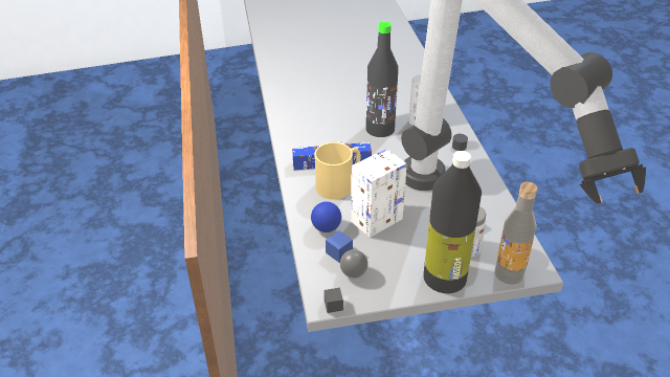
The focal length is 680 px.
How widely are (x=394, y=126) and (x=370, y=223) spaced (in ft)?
1.300

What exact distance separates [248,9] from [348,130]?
781mm

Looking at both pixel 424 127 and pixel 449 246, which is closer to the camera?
pixel 449 246

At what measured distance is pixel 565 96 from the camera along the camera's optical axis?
1.239m

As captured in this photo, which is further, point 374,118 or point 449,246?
point 374,118

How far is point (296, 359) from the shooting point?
2.235 meters

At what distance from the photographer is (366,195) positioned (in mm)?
1396

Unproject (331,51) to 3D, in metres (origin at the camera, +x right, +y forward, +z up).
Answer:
(-0.011, 2.080, 0.423)

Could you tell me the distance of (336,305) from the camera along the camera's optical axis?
1.298 meters

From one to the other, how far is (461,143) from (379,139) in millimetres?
208

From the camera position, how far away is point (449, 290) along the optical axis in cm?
133.6

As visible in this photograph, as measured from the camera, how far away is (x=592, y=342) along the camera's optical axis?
227.4 cm

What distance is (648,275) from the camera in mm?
2498

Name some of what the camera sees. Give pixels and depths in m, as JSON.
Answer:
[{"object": "bottle", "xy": [382, 86], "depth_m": 1.639}, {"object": "block", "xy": [338, 245], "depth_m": 1.389}]

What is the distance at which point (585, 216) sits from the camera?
274.5 centimetres

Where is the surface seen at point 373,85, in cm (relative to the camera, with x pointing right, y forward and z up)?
(9.4, 164.7, 25.3)

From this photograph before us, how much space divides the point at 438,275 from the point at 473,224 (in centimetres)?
14.1

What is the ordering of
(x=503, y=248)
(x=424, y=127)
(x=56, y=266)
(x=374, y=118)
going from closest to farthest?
1. (x=503, y=248)
2. (x=424, y=127)
3. (x=374, y=118)
4. (x=56, y=266)
